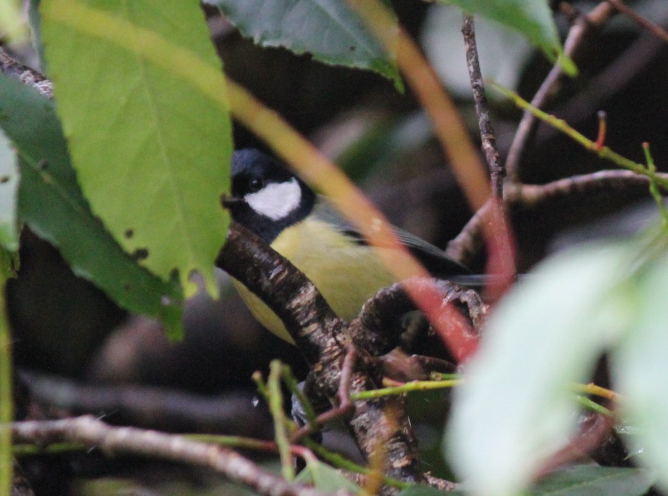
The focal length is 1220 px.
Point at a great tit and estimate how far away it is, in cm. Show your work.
Location: (314, 239)
Endpoints: (232, 187), (467, 273)
Span in the image = sqrt((467 - 232)^2 + (273 - 187)^2) = 250 px
Real span ≈ 10.0 cm
Depth = focal length * real span / span in the image = 1220 * 10.0 / 250 = 48.8 cm
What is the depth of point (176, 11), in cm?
27.1
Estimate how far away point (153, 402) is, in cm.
56.3
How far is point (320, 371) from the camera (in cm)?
30.9
